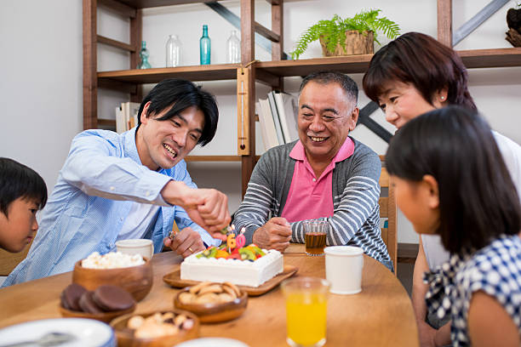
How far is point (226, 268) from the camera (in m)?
1.171
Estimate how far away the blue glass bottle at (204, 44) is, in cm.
308.0
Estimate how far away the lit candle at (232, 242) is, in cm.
129.4
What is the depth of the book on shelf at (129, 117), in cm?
322.9
